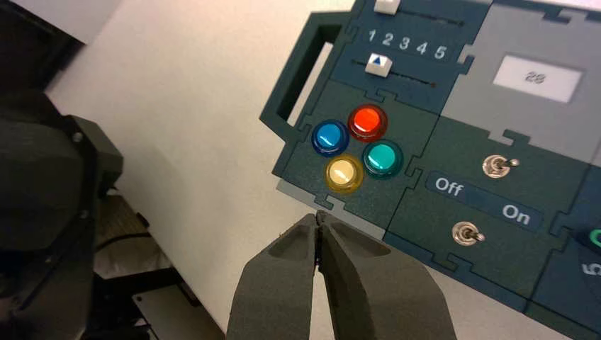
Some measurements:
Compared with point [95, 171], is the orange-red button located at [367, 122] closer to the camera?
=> Yep
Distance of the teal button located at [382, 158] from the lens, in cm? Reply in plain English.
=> The range from the camera to the teal button located at [382, 158] is 23.4 cm.
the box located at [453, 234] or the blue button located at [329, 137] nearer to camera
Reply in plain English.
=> Of the box located at [453, 234] and the blue button located at [329, 137], the shallower in depth is the box.
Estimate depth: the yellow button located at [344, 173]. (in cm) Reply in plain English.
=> Relative to the camera, the yellow button located at [344, 173] sits at a depth of 24.1 cm.
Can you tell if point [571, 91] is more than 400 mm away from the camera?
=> Nope
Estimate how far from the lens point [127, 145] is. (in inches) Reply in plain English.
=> The distance from the camera to point [127, 145] is 17.4 in.
